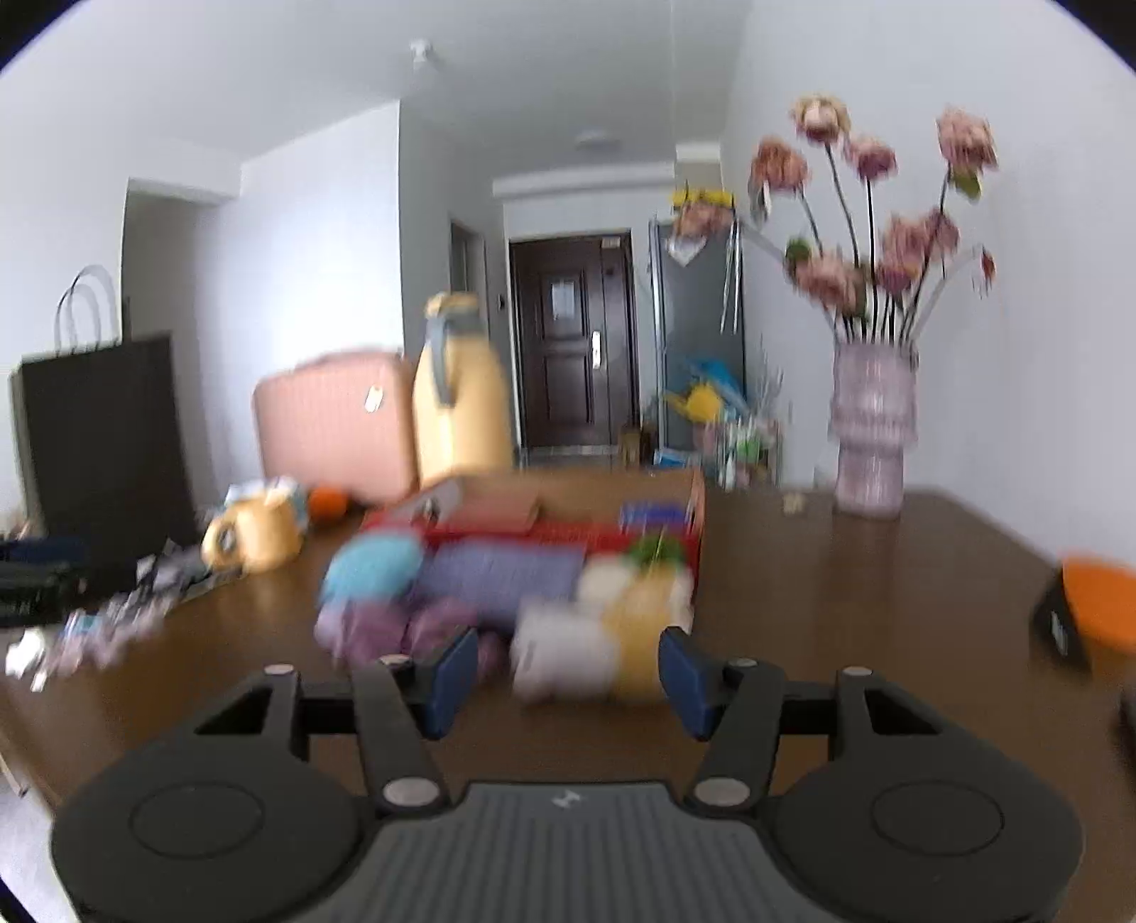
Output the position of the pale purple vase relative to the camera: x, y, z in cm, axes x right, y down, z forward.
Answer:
(40.2, -17.6, 60.0)
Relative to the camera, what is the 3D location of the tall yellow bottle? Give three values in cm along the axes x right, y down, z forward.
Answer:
(-14.6, -17.0, 68.5)
